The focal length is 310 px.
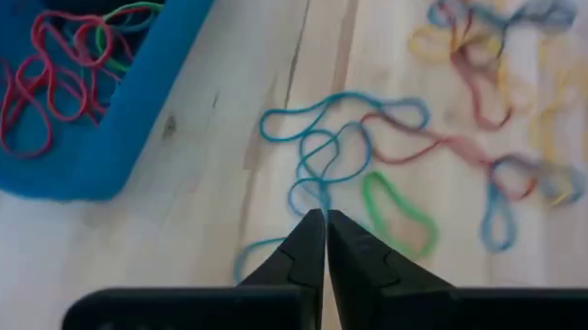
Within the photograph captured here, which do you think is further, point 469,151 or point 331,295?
point 469,151

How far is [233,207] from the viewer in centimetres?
22.8

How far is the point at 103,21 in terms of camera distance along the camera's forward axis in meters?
0.218

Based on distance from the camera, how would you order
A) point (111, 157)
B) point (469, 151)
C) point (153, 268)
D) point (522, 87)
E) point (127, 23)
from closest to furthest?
1. point (111, 157)
2. point (153, 268)
3. point (127, 23)
4. point (469, 151)
5. point (522, 87)

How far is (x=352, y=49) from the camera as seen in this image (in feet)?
0.895

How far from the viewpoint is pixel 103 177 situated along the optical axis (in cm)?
18.9

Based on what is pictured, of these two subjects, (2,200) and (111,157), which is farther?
(2,200)

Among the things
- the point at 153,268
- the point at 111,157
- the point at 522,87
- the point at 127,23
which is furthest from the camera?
the point at 522,87

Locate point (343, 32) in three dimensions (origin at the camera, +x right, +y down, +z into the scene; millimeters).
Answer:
(44, -118, 277)

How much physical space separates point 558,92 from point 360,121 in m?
0.194

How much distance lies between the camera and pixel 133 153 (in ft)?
0.714

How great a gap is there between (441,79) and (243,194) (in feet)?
0.653

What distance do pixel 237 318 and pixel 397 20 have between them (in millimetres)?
310

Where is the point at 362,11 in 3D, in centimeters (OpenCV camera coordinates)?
(6.3, -14.1, 28.5)

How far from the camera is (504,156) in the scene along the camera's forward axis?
259 millimetres

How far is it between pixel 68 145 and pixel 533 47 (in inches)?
16.16

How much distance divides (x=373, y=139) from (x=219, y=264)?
5.95 inches

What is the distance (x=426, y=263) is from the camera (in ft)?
0.754

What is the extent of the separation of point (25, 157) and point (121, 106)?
104 millimetres

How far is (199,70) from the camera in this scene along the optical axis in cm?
25.4

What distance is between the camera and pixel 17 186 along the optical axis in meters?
0.204

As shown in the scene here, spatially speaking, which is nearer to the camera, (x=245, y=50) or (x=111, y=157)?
(x=111, y=157)

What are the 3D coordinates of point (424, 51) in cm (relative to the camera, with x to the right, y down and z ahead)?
(11.8, -10.3, 28.0)
